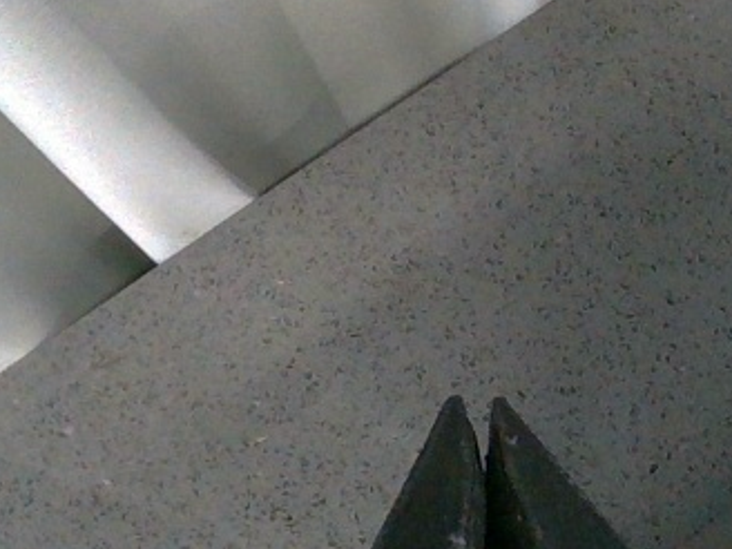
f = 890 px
### what depth is pixel [460, 141] at
Measure in mm. A rough figure will do. Write numbers in words.
Three hundred eighty-nine millimetres

### Next, the distance between pixel [50, 416] and pixel [420, 431]. Measure in mm. A rough figure will do. Write numbers in words.
One hundred sixty-four millimetres

### What's the range from the camera to pixel [496, 193] in mm? A rough figure will do. Write numbers in words.
Three hundred seventy-three millimetres

### Report the depth value at pixel [556, 121]. Measure in mm. A rough figure will do. Write numbers in words.
Three hundred seventy-nine millimetres

### Find the distance between pixel [184, 204] and the camera. Measure in mm. A rough figure will do. Write numbers in words.
Three hundred seventy-six millimetres

### How far away does pixel [605, 81] sit from the point where this was shot in mm? A rough figure will do. Write numbers in words.
Three hundred eighty-one millimetres

### What's the camera's distance to pixel [420, 431] in mm? A rough figure will do. Write numbers in words.
Three hundred thirty-seven millimetres

